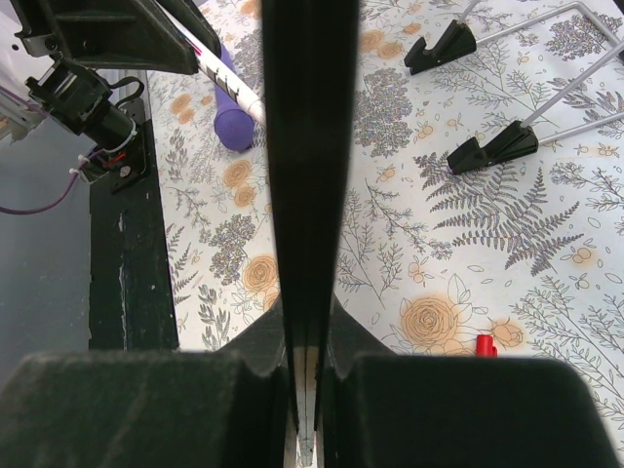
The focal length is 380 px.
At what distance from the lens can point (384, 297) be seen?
32.7cm

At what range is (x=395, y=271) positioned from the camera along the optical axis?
33.4 centimetres

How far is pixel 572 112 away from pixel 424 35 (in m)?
0.198

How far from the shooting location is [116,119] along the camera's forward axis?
55.9cm

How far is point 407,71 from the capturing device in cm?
43.4

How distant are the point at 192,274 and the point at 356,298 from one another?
7.70 inches

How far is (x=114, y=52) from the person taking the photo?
203 millimetres

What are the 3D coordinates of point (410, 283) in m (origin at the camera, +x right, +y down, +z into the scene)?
(0.083, 0.038, 0.324)

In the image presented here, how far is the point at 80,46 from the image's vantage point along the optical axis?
0.204m

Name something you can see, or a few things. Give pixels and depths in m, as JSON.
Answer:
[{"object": "red cap", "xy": [485, 344], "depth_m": 0.273}]

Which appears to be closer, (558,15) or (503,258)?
(503,258)

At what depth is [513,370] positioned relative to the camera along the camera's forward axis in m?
0.033

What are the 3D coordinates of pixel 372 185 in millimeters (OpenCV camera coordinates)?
(61, -53, 383)

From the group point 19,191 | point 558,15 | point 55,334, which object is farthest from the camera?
point 19,191

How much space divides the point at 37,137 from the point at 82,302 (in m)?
0.476

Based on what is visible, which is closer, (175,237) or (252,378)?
(252,378)

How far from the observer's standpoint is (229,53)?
0.605m

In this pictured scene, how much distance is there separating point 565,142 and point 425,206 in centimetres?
12.7
